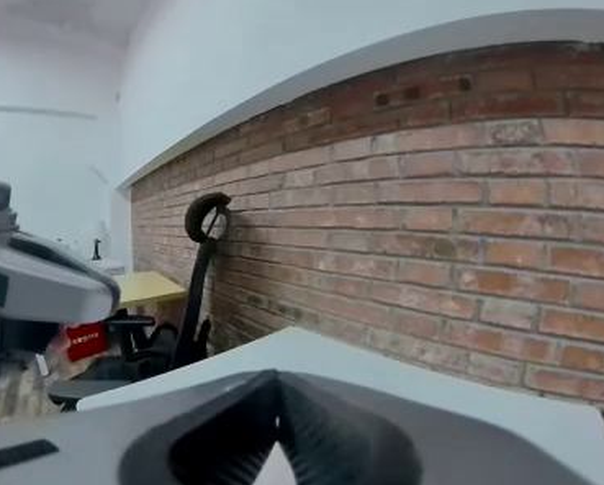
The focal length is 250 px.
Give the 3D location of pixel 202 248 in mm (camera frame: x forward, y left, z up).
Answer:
(604, 256, -14)

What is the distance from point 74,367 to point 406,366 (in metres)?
2.184

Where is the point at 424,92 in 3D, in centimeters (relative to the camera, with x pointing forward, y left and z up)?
(46.5, -26.8, 32.5)

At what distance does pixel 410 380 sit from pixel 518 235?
0.352 m

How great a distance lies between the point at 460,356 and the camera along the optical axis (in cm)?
43.9

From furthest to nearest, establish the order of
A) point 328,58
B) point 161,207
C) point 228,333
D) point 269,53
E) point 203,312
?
point 161,207 > point 203,312 > point 228,333 > point 269,53 > point 328,58

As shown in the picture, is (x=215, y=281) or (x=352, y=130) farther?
(x=215, y=281)

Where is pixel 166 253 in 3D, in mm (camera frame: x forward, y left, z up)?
(1390, 833, -62)

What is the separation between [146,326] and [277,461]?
94.8 cm

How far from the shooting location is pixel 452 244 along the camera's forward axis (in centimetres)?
45.7

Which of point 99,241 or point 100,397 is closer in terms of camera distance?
point 100,397

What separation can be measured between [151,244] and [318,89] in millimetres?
1532

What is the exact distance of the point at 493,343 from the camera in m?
0.399

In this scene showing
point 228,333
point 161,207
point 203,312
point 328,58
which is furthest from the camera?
point 161,207

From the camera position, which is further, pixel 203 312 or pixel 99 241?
pixel 99 241

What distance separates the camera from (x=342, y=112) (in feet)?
1.963

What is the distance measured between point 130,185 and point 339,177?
203.8 centimetres

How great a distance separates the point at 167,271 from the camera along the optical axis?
1382mm

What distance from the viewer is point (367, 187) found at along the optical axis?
0.572 metres

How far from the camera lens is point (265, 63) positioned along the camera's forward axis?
0.568 metres

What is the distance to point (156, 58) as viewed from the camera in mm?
1131

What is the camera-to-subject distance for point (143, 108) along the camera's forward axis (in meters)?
1.249

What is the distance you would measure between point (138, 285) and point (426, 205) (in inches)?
53.29
